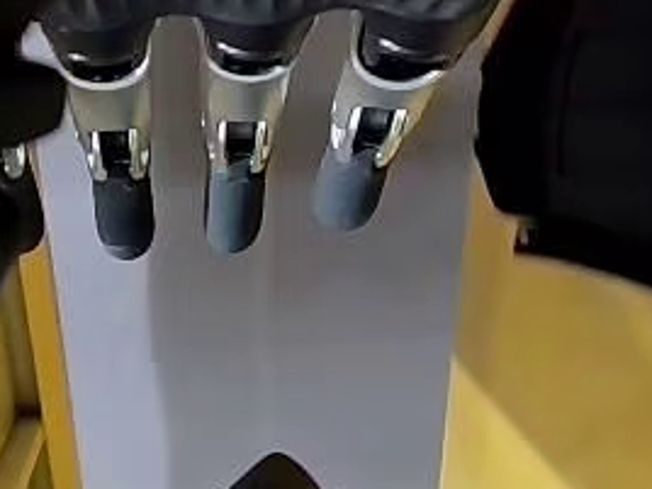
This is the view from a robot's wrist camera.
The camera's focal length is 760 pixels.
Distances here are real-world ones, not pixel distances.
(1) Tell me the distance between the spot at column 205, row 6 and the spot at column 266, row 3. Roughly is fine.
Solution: About 7 mm apart.
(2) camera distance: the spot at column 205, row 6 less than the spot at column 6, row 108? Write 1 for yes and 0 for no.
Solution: 0
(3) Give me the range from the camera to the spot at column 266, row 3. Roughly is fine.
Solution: It's roughly 94 mm from the lens.
